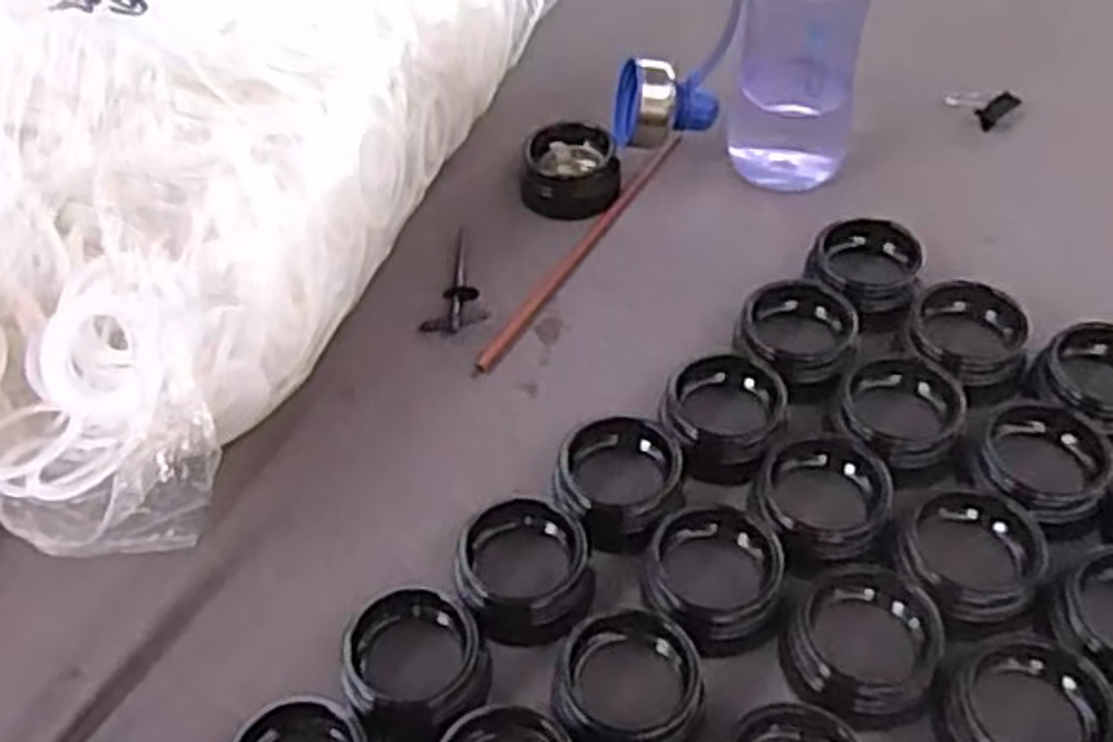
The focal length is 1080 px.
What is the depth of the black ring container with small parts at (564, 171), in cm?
70.6
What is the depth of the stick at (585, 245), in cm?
68.4
